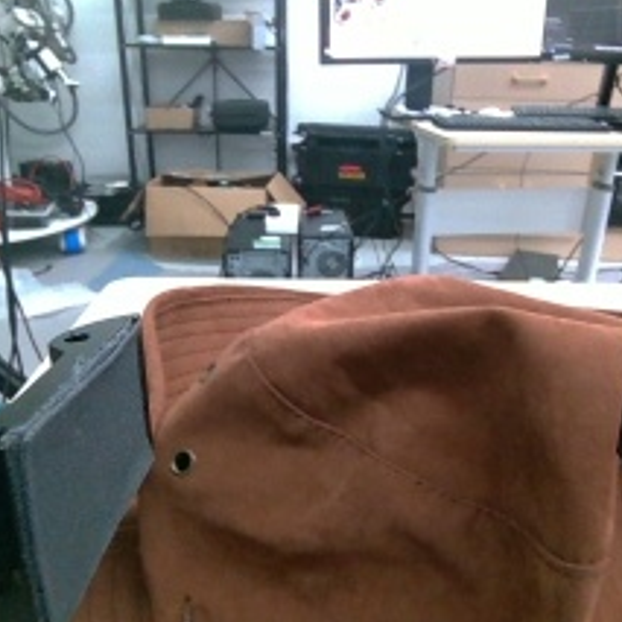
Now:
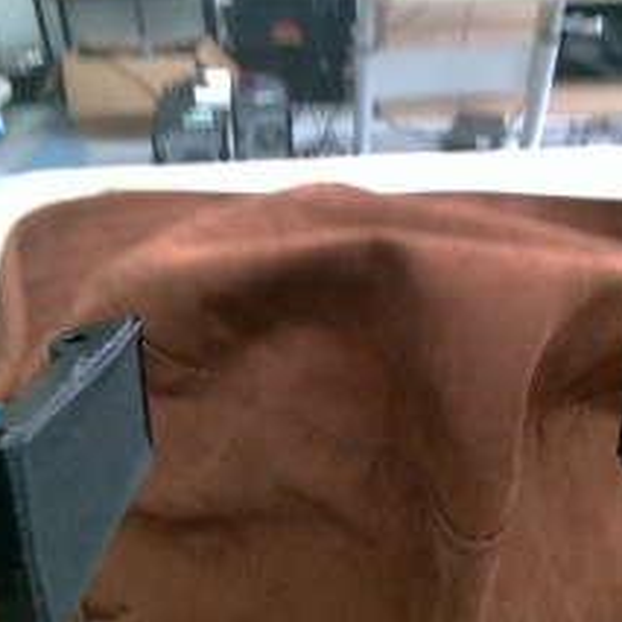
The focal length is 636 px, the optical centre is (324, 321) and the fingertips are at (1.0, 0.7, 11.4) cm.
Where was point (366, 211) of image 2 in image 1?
[468, 298]
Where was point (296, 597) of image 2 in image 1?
out of view
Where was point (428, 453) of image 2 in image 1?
[528, 497]
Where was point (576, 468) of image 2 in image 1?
out of view
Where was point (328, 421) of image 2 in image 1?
[437, 470]
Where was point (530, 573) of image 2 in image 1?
out of view
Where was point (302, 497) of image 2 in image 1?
[411, 538]
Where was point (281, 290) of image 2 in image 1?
[404, 353]
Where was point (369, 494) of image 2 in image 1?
[471, 541]
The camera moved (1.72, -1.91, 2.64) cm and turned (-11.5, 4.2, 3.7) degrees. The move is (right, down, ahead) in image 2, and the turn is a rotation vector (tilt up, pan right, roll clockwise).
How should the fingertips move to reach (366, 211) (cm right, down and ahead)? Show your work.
Match in image 1: (468, 298)
Lens distortion: small
Without the rotation = (468, 298) rotated by (11.5, -4.2, -3.7) degrees = (417, 161)
Disparity in x = 417 − 366 = 51 px
Pixels from centre = 417 − 324 = 93 px
Depth = (focal length × move right − pixels from centre × move ahead) ÷ disparity = (636 × 1.72 − 93 × 2.64) ÷ 51 = (1093.92 − 245.52) ÷ 51 = 848.4 ÷ 51 = 16.6 cm
Right of the camera = (x − centre x) × depth ÷ focal length = (366 − 324) × 16.6 ÷ 636 = 1.1 cm
Down from the camera = (y − centre y) × depth ÷ focal length = (211 − 321) × 16.6 ÷ 636 = -2.9 cm
From the fingertips = (right, down, depth) − fingertips = (1.1, -2.9, 16.6) − (1.0, 0.7, 11.4) = (0.1, -3.6, 5.2) cm
Between the fingers? no
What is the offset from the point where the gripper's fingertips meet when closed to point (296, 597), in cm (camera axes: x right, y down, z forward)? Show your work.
Match in image 1: out of view, so can't triangulate
Estimated depth ≈ 15.1 cm
Right of the camera = (x − centre x) × depth ÷ focal length = (296 − 324) × 15.1 ÷ 636 = -0.7 cm
Down from the camera = (y − centre y) × depth ÷ focal length = (597 − 321) × 15.1 ÷ 636 = 6.6 cm
From the fingertips = (right, down, depth) − fingertips = (-0.7, 6.6, 15.1) − (1.0, 0.7, 11.4) = (-1.7, 5.9, 3.7) cm
Between the fingers? no
